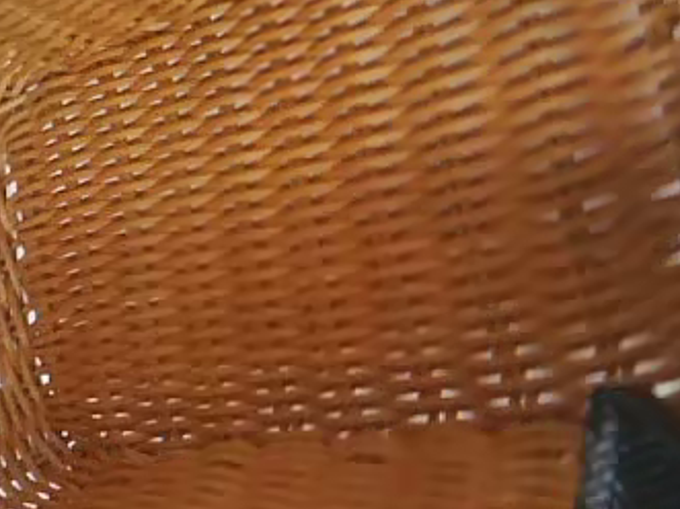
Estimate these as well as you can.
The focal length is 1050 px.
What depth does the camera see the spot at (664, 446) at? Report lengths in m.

Looks like 0.108 metres.

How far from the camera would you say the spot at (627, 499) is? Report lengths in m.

0.115 metres from the camera.

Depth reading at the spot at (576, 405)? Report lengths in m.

0.277 metres, roughly.

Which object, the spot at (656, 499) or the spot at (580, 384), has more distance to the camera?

The spot at (580, 384) is deeper.

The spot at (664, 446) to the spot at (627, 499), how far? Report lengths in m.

I get 0.010 metres.

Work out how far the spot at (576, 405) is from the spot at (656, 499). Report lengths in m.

Approximately 0.170 metres.

